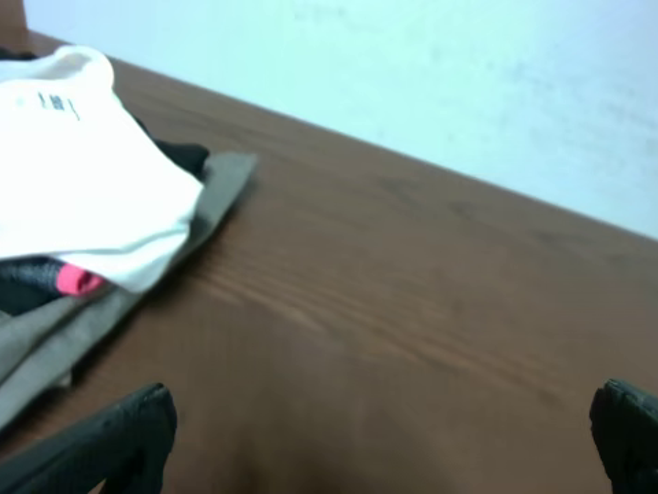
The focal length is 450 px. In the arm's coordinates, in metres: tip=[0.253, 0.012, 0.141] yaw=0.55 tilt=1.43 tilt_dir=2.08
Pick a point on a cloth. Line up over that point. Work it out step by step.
Cloth: pixel (36, 110)
Spot straight below the gripper: below the picture
Offset right in the picture ≈ -0.195 m
Offset up in the picture ≈ 0.197 m
Picture right, in the arm's axes = (cos(yaw), sin(yaw)) = (cos(0.55), sin(0.55)) = (0.853, 0.523)
Picture up, in the arm's axes = (-sin(yaw), cos(yaw)) = (-0.523, 0.853)
Move = offset right · picture right + offset up · picture up = -0.195 · (0.853, 0.523) + 0.197 · (-0.523, 0.853) = (-0.269, 0.066) m
Goal = tip + move = (0.253, 0.012) + (-0.269, 0.066) = (-0.016, 0.078) m
Length of the move = √((-0.269)² + 0.066²) = 0.277 m
Lined up to begin with (within 0.02 m)? 0.277 ≥ 0.02, so no
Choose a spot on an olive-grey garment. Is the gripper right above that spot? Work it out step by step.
Olive-grey garment: pixel (13, 356)
Spot straight below the gripper: below the picture
Offset right in the picture ≈ -0.140 m
Offset up in the picture ≈ 0.078 m
Picture right, in the arm's axes = (cos(yaw), sin(yaw)) = (cos(0.55), sin(0.55)) = (0.853, 0.523)
Picture up, in the arm's axes = (-sin(yaw), cos(yaw)) = (-0.523, 0.853)
Move = offset right · picture right + offset up · picture up = -0.140 · (0.853, 0.523) + 0.078 · (-0.523, 0.853) = (-0.160, -0.007) m
Goal = tip + move = (0.253, 0.012) + (-0.160, -0.007) = (0.093, 0.005) m
Length of the move = √((-0.160)² + (-0.007)²) = 0.160 m
Lined up (within 0.02 m)? 0.160 ≥ 0.02, so no
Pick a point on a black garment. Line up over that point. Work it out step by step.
Black garment: pixel (6, 294)
Spot straight below the gripper: below the picture
Offset right in the picture ≈ -0.153 m
Offset up in the picture ≈ 0.097 m
Picture right, in the arm's axes = (cos(yaw), sin(yaw)) = (cos(0.55), sin(0.55)) = (0.853, 0.523)
Picture up, in the arm's axes = (-sin(yaw), cos(yaw)) = (-0.523, 0.853)
Move = offset right · picture right + offset up · picture up = -0.153 · (0.853, 0.523) + 0.097 · (-0.523, 0.853) = (-0.181, 0.003) m
Goal = tip + move = (0.253, 0.012) + (-0.181, 0.003) = (0.072, 0.015) m
Length of the move = √((-0.181)² + 0.003²) = 0.181 m
Lined up to begin with (within 0.02 m)? 0.181 ≥ 0.02, so no
